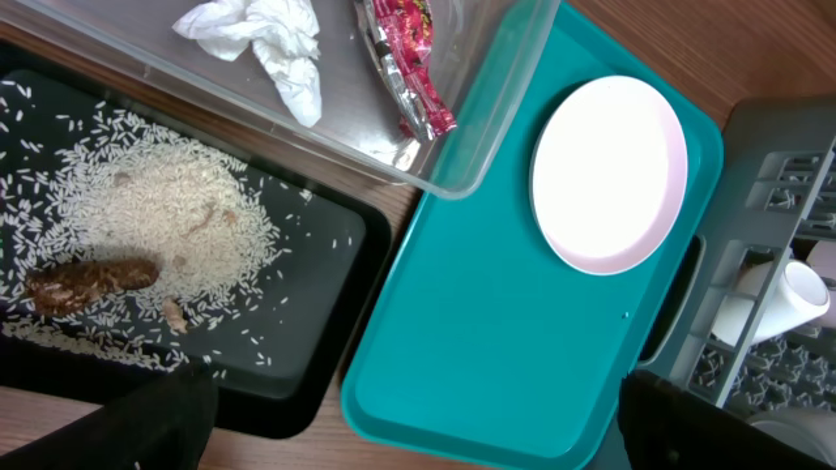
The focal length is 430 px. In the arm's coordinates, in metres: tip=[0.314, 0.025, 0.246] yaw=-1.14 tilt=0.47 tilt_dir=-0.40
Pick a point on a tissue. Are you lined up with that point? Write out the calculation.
Tissue: pixel (227, 24)
Going straight down, the gripper lands at: (304, 235)
Gap right in the picture ~ -0.045 m
Gap up in the picture ~ 0.136 m
Picture right, in the arm's axes = (cos(yaw), sin(yaw)) = (cos(-1.14), sin(-1.14)) = (0.418, -0.909)
Picture up, in the arm's axes = (-sin(yaw), cos(yaw)) = (0.909, 0.418)
Move = gap right * picture right + gap up * picture up = -0.045 * (0.418, -0.909) + 0.136 * (0.909, 0.418) = (0.105, 0.098) m
Target = tip + move = (0.314, 0.025) + (0.105, 0.098) = (0.419, 0.123) m
Length of the move = sqrt(0.105**2 + 0.098**2) = 0.144 m
Lined up (within 0.02 m)? 0.144 >= 0.02, so no
